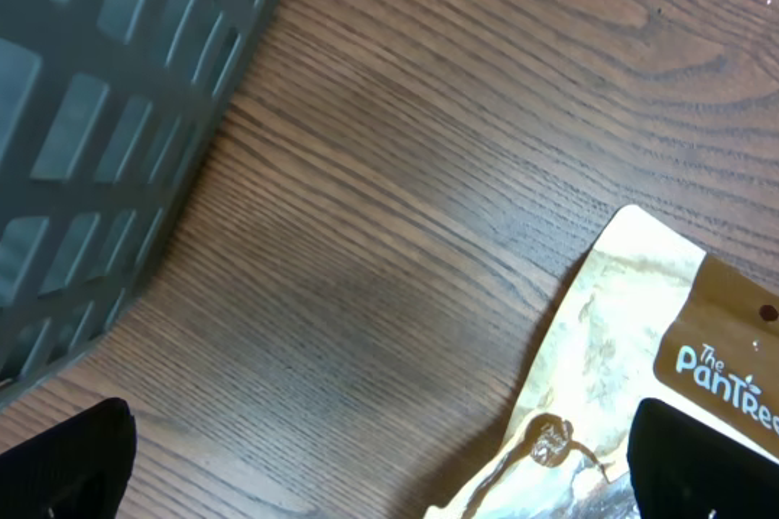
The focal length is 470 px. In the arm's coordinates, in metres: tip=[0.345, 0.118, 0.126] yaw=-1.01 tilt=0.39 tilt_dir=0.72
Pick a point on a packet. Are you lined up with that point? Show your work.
Packet: at (669, 331)
Where the gripper would land: (390, 311)
Offset right in the image ≈ 0.121 m
Offset up in the image ≈ -0.003 m
Image right, in the arm's axes = (cos(yaw), sin(yaw)) = (cos(-1.01), sin(-1.01)) = (0.532, -0.847)
Image up, in the arm's axes = (-sin(yaw), cos(yaw)) = (0.847, 0.532)
Move = offset right × image right + offset up × image up = 0.121 × (0.532, -0.847) + (-0.003) × (0.847, 0.532) = (0.062, -0.104) m
Target = tip + move = (0.345, 0.118) + (0.062, -0.104) = (0.407, 0.014) m
Length of the move = √(0.062² + (-0.104)²) = 0.121 m
Lined up (within 0.02 m)? 0.121 ≥ 0.02, so no
